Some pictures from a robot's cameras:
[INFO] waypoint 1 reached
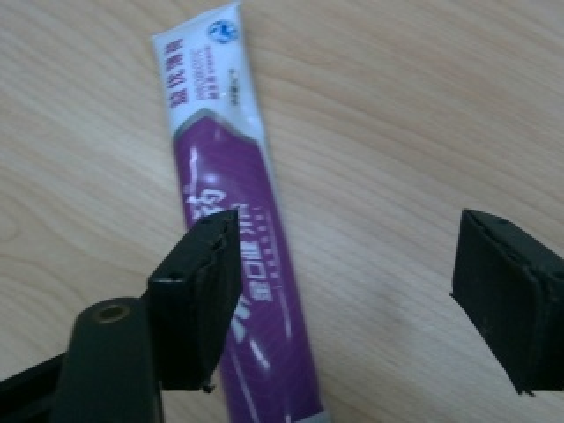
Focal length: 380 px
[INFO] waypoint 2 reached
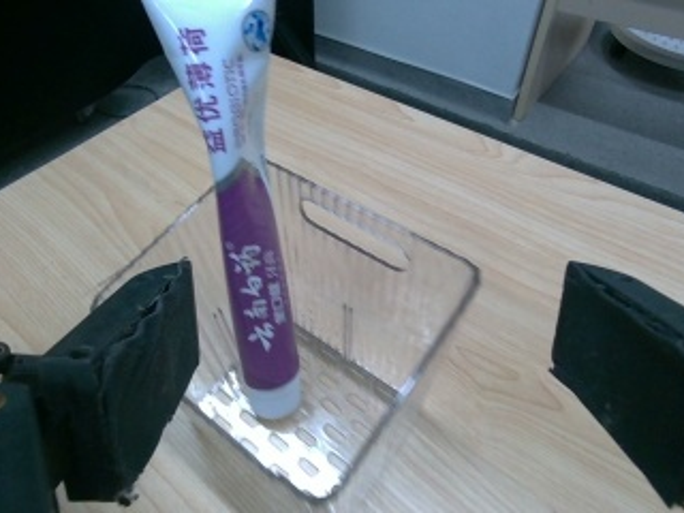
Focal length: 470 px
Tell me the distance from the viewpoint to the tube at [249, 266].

Around 18.0 cm.

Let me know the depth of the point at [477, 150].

Looks like 37.9 cm.

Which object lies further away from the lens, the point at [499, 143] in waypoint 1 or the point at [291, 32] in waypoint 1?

The point at [291, 32] in waypoint 1, I'd say.

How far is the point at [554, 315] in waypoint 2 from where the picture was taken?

Roughly 27.8 cm.

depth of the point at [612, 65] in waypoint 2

That's 156.7 cm.

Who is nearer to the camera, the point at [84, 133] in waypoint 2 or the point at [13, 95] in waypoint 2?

The point at [13, 95] in waypoint 2 is nearer.

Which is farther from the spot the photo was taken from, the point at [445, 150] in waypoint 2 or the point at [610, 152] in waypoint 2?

Looks like the point at [610, 152] in waypoint 2.

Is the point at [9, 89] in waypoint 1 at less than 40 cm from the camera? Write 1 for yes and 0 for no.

1

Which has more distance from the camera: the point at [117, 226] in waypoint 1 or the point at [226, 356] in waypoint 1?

The point at [117, 226] in waypoint 1, I'd say.

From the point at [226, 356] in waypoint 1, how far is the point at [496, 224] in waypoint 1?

Around 9.6 cm, point to point.

